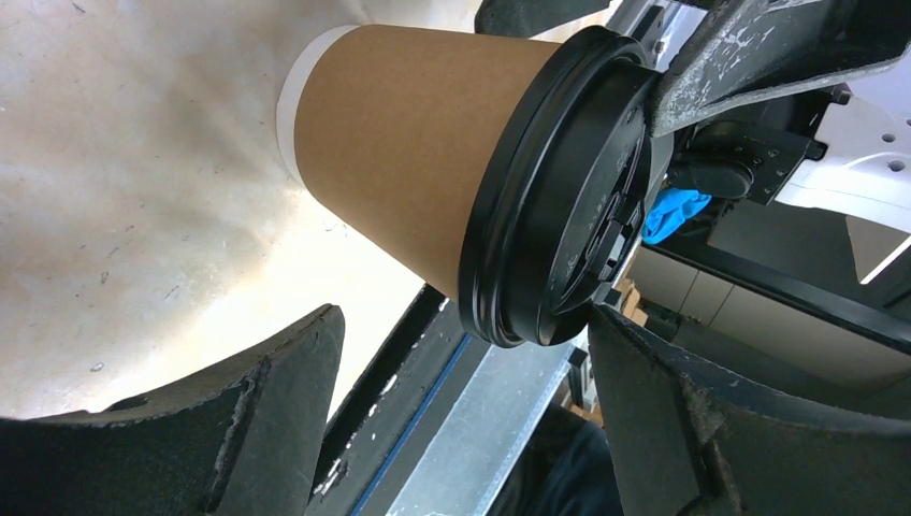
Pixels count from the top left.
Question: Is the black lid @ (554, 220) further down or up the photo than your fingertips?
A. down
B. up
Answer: B

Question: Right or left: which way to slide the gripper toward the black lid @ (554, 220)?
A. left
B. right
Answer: B

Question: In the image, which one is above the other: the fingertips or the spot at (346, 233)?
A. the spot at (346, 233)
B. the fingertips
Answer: A

